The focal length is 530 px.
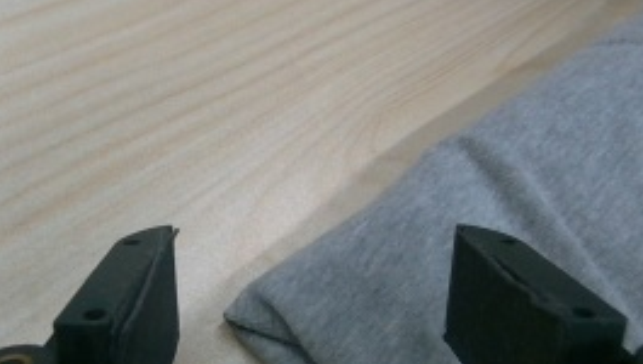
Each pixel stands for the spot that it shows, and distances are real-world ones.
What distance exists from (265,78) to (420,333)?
103mm

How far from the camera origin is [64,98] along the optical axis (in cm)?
14.6

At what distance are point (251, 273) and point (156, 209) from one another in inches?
1.19

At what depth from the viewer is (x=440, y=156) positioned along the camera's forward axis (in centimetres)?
14.5

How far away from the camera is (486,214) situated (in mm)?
123

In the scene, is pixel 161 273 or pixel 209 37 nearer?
pixel 161 273

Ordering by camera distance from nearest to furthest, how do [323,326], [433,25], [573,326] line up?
[573,326]
[323,326]
[433,25]

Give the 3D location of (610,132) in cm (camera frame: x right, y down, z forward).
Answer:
(8.1, -1.4, 15.7)

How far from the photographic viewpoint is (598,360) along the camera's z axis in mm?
66

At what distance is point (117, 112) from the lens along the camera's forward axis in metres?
0.15

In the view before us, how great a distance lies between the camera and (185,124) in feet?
0.51

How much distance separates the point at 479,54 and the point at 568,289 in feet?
0.53

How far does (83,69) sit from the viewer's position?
0.505ft

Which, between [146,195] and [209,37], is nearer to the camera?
[146,195]

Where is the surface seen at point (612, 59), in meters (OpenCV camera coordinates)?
(0.091, -0.038, 0.178)

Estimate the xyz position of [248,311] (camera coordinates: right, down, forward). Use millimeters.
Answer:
(-17, 31, 122)

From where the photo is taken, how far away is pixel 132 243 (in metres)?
0.09

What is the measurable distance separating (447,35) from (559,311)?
0.17 meters

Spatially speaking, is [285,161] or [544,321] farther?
[285,161]

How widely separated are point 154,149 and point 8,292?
0.05 meters

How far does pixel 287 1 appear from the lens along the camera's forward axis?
19.9 cm

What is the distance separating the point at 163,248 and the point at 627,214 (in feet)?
0.39

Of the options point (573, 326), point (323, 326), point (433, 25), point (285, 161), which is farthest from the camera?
point (433, 25)
